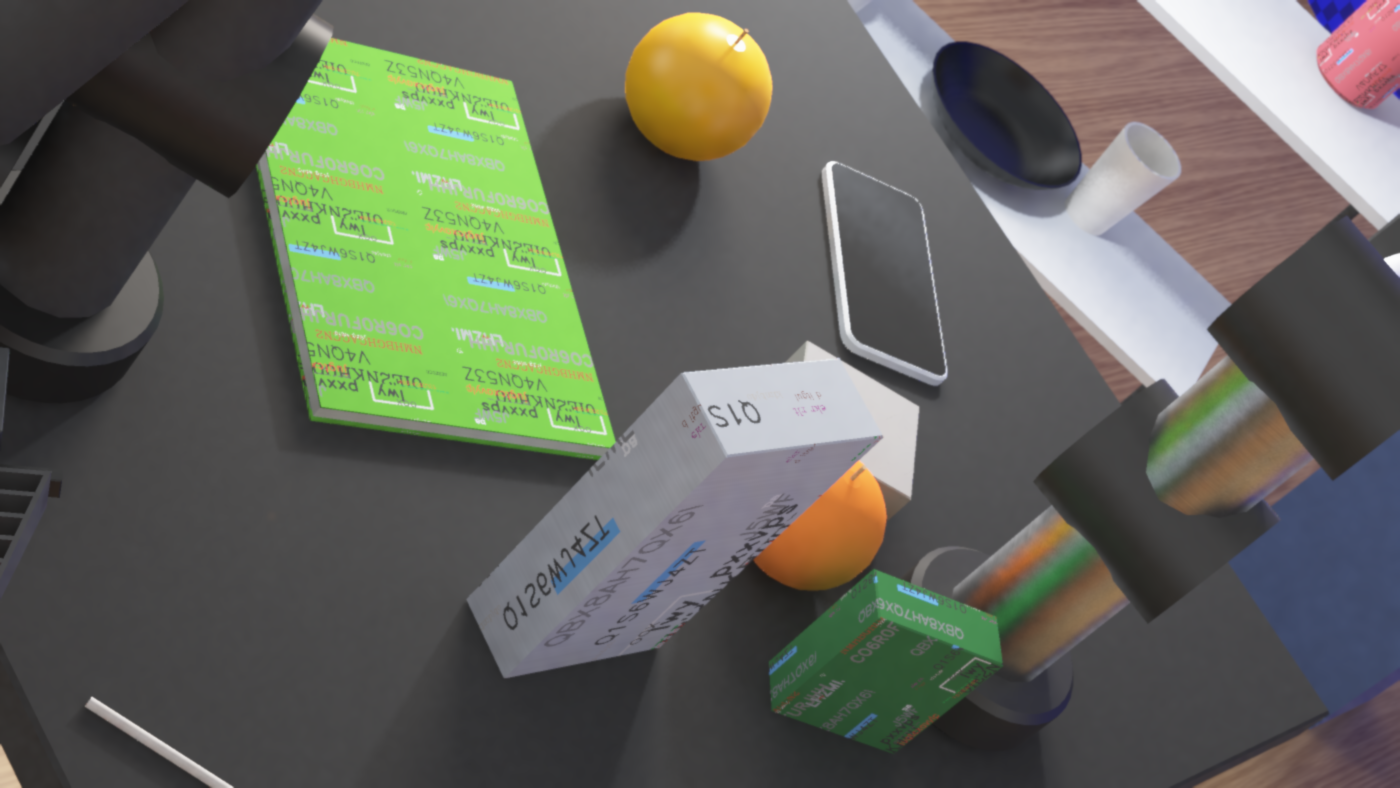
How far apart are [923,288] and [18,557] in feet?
2.362

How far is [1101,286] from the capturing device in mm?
2248

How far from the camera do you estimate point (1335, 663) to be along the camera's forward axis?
293.8 centimetres

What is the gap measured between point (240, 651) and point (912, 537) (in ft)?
1.386

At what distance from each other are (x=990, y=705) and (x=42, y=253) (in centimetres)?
50.6

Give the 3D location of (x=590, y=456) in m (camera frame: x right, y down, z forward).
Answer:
(-0.053, 0.030, 1.207)

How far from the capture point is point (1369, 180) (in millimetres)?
2071

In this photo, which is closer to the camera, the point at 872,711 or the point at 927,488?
the point at 872,711

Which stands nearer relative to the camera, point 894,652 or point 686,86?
point 894,652

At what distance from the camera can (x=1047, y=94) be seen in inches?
91.44

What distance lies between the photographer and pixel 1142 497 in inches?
44.85

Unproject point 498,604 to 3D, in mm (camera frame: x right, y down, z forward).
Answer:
(-89, 92, 1090)

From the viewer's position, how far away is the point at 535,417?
118.6 centimetres

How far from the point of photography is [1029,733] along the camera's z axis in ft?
4.070

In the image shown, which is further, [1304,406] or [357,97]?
[357,97]

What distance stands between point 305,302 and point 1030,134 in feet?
4.217

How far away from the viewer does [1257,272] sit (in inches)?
140.83
